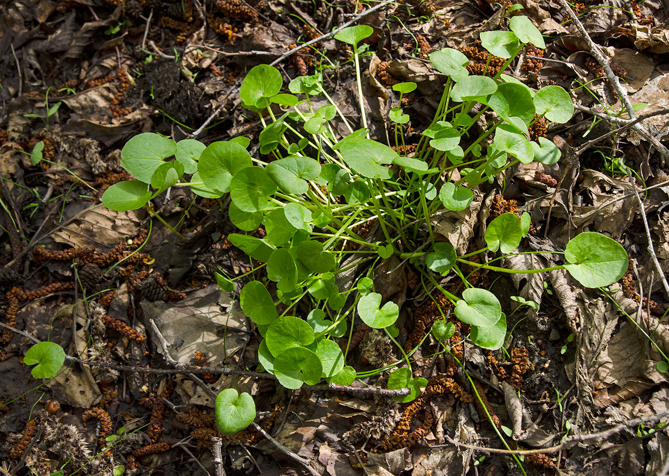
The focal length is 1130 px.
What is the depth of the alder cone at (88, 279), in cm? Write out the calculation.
Edge pixels: (82, 286), (100, 270)
True size ≈ 2.1 cm
Size in the image = √((100 - 82)² + (286 - 270)²) = 24 px
Depth = focal length × true size / size in the image = 1130 × 2.1 / 24 = 98.9 cm
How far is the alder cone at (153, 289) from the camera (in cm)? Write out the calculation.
Edge pixels: (148, 276), (166, 300)
True size ≈ 2.5 cm
Size in the image = √((166 - 148)² + (300 - 276)²) = 30 px
Depth = focal length × true size / size in the image = 1130 × 2.5 / 30 = 94.2 cm
